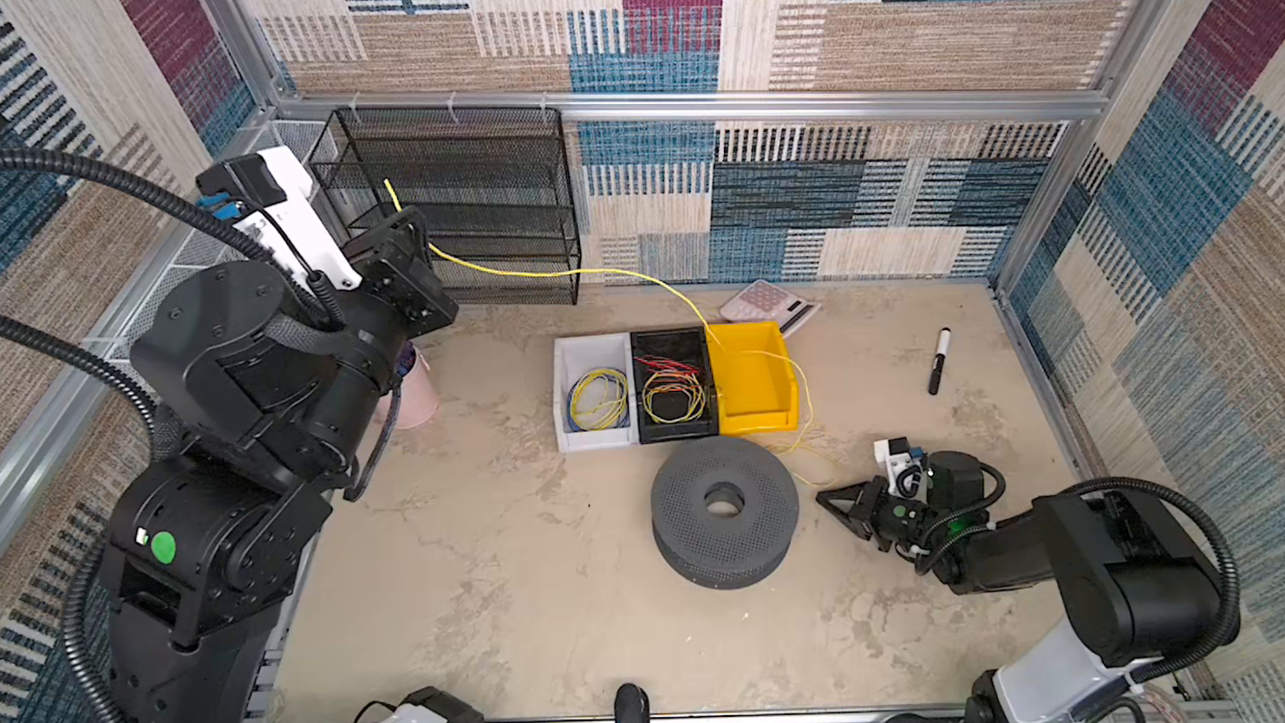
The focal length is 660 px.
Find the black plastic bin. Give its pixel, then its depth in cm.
(672, 369), 101.6 cm
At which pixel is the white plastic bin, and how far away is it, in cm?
(594, 393), 106.5 cm
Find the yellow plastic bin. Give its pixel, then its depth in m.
(750, 400), 1.078 m
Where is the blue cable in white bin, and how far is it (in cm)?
(598, 399), 101.6 cm
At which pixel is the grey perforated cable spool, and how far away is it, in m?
(750, 543), 0.849 m
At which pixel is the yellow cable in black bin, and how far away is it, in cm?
(696, 396), 103.3 cm
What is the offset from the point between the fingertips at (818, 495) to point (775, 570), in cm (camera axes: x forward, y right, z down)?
-4.0, -6.8, 9.4
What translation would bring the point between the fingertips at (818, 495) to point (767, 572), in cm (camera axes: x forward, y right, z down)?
-4.3, -7.9, 9.5
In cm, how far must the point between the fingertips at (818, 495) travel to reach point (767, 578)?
13.7
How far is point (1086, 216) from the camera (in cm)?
104.3
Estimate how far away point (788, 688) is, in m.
0.797
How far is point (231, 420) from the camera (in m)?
0.306
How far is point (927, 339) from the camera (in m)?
1.160
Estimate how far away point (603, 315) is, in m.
1.201
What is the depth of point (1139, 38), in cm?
90.0
